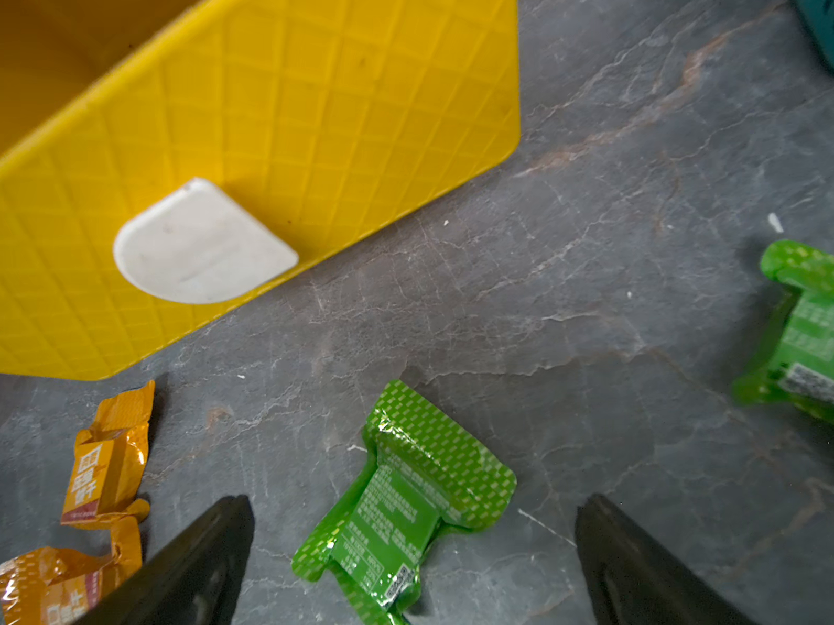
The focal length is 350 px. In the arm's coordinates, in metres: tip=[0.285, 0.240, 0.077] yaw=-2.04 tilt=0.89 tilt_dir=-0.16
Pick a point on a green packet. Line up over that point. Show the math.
Green packet: at (431, 488)
Spot straight below the gripper: (466, 495)
Error right in the image ≈ -0.014 m
Error up in the image ≈ 0.002 m
Image right, in the arm's axes = (cos(yaw), sin(yaw)) = (cos(-2.04), sin(-2.04)) = (-0.452, -0.892)
Image up, in the arm's axes = (-sin(yaw), cos(yaw)) = (0.892, -0.452)
Move = error right × image right + error up × image up = -0.014 × (-0.452, -0.892) + 0.002 × (0.892, -0.452) = (0.008, 0.012) m
Goal = tip + move = (0.285, 0.240) + (0.008, 0.012) = (0.293, 0.252) m
Length of the move = √(0.008² + 0.012²) = 0.014 m
Lined up before moving (within 0.02 m)? 0.014 < 0.02, so yes
